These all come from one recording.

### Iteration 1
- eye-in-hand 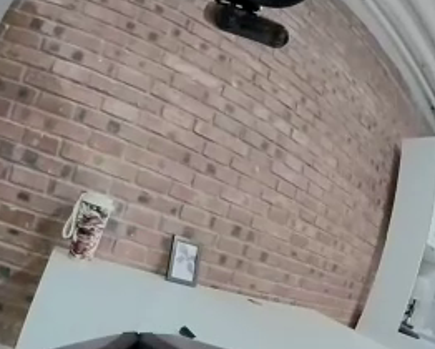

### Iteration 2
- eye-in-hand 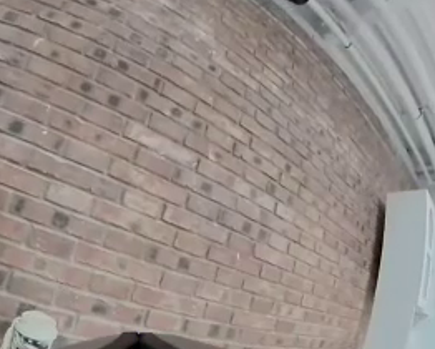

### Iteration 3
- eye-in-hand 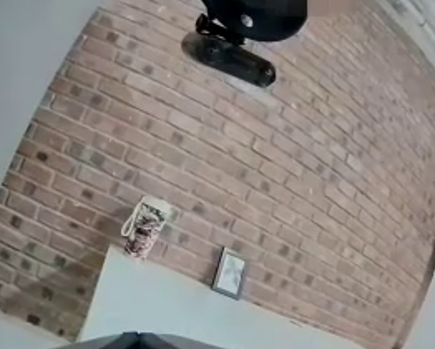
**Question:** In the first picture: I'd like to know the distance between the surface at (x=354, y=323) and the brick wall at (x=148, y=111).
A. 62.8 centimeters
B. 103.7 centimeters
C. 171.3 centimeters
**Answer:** C.

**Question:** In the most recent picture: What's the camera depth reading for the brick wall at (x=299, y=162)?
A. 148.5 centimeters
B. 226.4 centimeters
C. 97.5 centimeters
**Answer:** C.

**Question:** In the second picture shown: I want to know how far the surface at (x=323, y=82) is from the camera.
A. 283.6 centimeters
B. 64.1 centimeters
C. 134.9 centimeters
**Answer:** C.

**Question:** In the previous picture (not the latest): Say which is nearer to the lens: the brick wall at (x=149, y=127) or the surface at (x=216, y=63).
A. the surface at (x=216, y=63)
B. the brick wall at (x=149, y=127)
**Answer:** B.

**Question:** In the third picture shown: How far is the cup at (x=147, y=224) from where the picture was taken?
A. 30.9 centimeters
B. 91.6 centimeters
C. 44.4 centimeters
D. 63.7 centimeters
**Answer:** D.

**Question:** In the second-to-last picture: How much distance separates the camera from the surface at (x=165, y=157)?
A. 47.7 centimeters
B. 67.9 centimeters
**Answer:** B.

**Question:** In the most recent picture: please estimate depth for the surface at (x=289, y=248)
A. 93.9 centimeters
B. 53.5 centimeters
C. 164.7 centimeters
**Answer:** A.

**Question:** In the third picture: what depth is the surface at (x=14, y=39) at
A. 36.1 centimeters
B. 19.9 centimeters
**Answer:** A.

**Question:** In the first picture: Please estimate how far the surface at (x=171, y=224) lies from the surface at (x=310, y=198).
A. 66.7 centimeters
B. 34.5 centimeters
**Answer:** A.

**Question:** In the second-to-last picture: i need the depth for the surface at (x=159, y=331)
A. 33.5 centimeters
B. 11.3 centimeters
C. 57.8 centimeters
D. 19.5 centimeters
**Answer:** C.

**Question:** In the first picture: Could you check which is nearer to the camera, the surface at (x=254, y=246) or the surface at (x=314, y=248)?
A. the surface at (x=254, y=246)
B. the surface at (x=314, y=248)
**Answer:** A.

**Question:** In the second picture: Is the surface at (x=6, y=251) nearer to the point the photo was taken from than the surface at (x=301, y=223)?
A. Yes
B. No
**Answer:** A.

